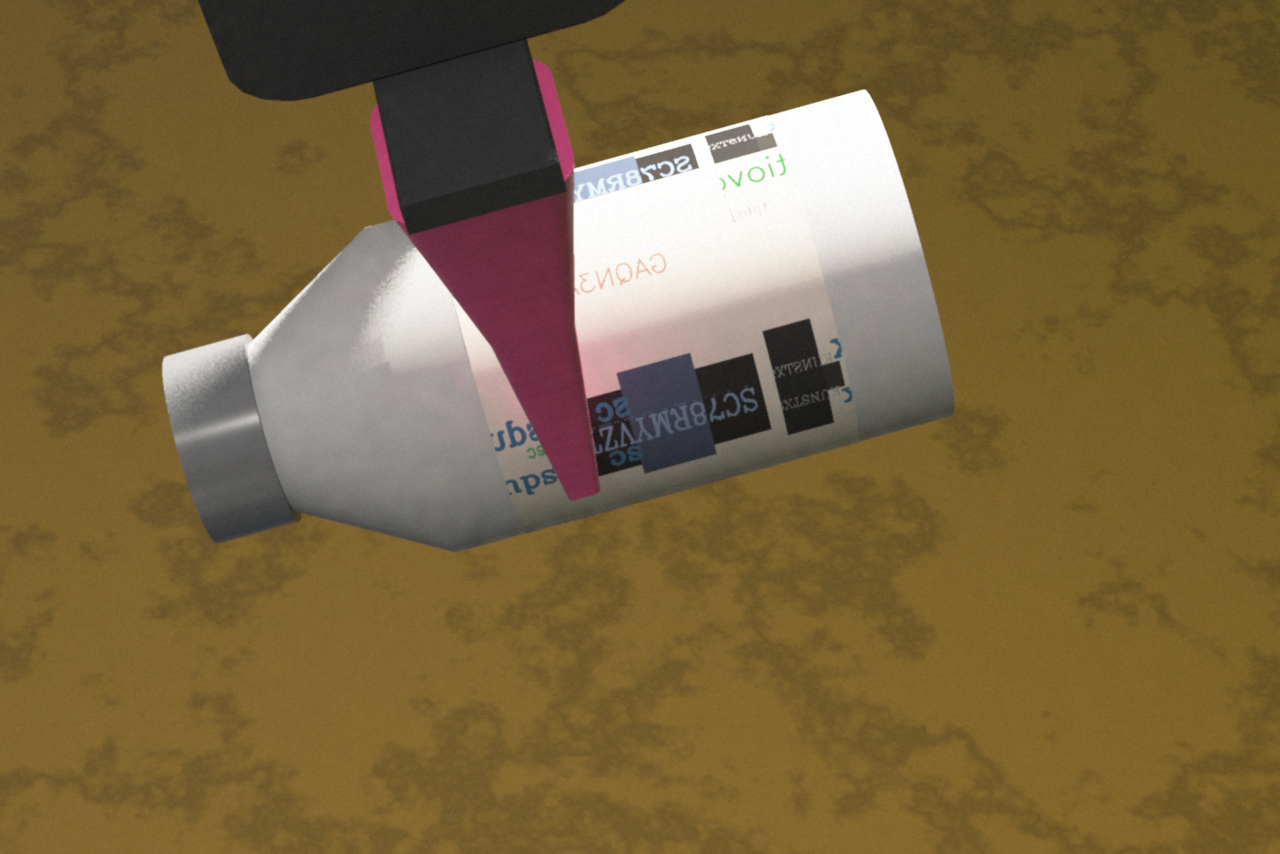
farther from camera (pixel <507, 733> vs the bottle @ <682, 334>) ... pixel <507, 733>
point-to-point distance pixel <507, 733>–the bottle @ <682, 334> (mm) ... 1484
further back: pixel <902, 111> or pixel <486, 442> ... pixel <902, 111>
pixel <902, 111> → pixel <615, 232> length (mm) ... 1920
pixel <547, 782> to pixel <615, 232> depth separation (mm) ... 1439
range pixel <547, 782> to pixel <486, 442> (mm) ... 1456
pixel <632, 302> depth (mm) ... 464
